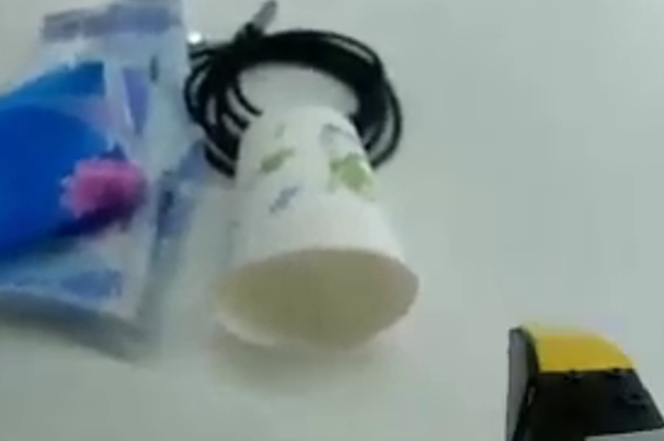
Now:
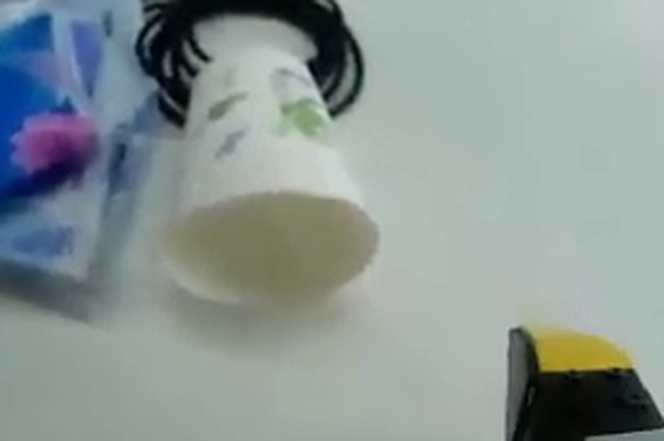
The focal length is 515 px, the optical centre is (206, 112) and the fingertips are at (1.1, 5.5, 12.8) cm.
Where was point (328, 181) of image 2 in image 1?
[373, 236]
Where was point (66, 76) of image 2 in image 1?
[118, 122]
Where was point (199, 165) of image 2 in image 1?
[254, 219]
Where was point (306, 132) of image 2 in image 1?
[353, 188]
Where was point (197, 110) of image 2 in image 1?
[248, 162]
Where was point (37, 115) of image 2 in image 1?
[88, 159]
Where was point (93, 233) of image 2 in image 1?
[141, 277]
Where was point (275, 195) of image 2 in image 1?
[325, 249]
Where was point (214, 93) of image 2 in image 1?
[265, 147]
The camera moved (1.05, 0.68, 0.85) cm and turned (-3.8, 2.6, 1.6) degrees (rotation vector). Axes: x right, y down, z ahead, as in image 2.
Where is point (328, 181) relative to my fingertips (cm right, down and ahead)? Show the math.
In image 1: (373, 236)
Lens distortion: too large to triangulate
Depth ≈ 14.3 cm
Right of the camera = (x - centre x) · depth / focal length = (328 - 206) · 14.3 / 515 = 3.4 cm
Down from the camera = (y - centre y) · depth / focal length = (181 - 112) · 14.3 / 515 = 1.9 cm
From the fingertips = (right, down, depth) - fingertips = (3.4, 1.9, 14.3) - (1.1, 5.5, 12.8) = (2.3, -3.6, 1.5) cm
Would closing now pinch that exact spot? no
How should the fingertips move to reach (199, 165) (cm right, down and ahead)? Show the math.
In image 1: (254, 219)
Lens distortion: small
Without the rotation = (254, 219) rotated by (3.8, -2.6, -1.6) degrees = (233, 182)
Disparity in x = 233 - 199 = 34 px
Pixels from centre = 233 - 206 = 27 px
Depth = (focal length · move right - pixels from centre · move ahead) / disparity = (515 · 1.05 - 27 · 0.85) / 34 = (540.75 - 22.95) / 34 = 517.8 / 34 = 15.2 cm
Right of the camera = (x - centre x) · depth / focal length = (199 - 206) · 15.2 / 515 = -0.2 cm
Down from the camera = (y - centre y) · depth / focal length = (165 - 112) · 15.2 / 515 = 1.6 cm
From the fingertips = (right, down, depth) - fingertips = (-0.2, 1.6, 15.2) - (1.1, 5.5, 12.8) = (-1.3, -3.9, 2.4) cm
Would closing now pinch that exact spot? no
